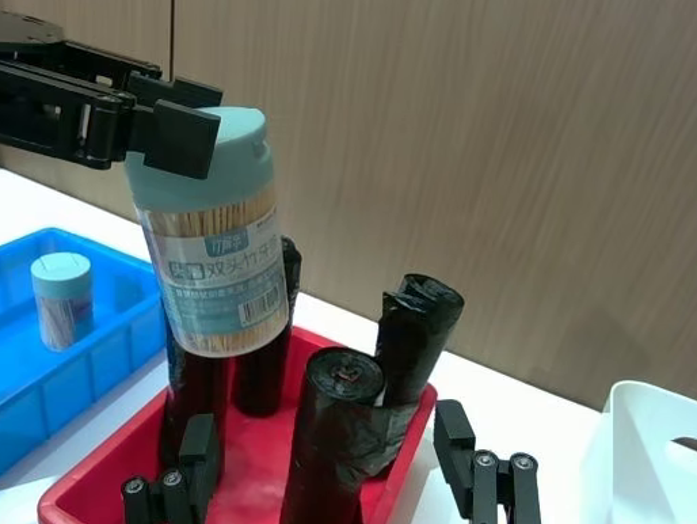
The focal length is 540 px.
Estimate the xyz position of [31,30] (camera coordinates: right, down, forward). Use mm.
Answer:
(-99, -72, 159)

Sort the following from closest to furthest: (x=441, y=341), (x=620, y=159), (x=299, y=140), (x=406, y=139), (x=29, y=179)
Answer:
(x=441, y=341), (x=620, y=159), (x=406, y=139), (x=299, y=140), (x=29, y=179)

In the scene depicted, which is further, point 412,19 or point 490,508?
point 412,19

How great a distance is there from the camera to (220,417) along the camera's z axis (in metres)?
0.36

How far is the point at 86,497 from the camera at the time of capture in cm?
31.0

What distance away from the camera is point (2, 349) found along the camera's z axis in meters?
0.47

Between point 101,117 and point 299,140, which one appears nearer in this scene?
point 101,117

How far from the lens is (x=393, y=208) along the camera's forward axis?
57.3 centimetres

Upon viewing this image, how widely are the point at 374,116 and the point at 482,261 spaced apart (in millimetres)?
184

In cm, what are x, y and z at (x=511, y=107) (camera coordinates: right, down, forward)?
(14.7, -14.0, 49.1)

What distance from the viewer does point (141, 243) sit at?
689 mm

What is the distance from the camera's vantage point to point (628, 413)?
42.2 cm

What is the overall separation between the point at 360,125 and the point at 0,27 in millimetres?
430

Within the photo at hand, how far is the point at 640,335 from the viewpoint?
20.54 inches

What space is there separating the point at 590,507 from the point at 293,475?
0.660 feet

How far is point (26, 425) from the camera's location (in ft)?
1.21

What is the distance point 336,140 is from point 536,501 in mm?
481

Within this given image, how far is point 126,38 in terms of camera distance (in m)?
0.63

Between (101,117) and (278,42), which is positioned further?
(278,42)

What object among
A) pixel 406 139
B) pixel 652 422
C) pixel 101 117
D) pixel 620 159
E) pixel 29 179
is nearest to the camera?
pixel 101 117

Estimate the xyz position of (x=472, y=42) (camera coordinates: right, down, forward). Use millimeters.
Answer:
(111, -197, 483)

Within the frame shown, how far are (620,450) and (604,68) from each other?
309mm

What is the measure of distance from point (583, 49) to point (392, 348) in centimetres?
29.6
